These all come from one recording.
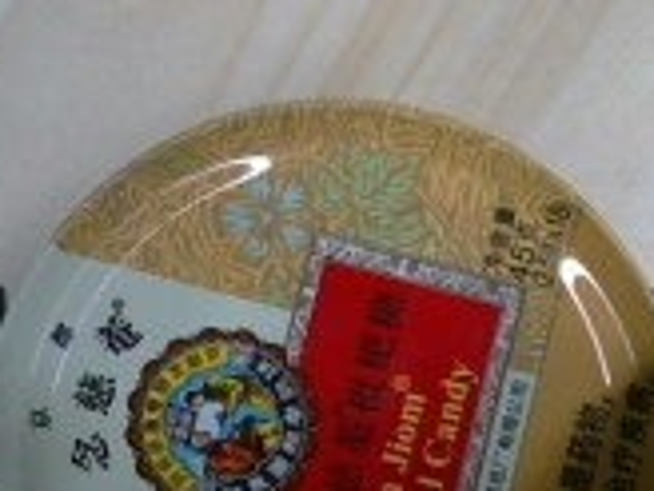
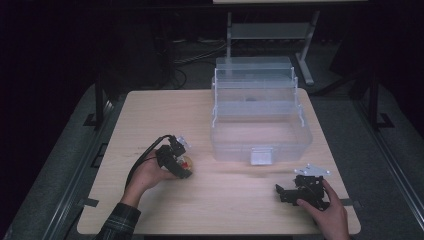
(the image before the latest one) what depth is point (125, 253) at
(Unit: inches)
3 in.
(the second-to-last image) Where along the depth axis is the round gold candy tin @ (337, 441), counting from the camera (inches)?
3 in.
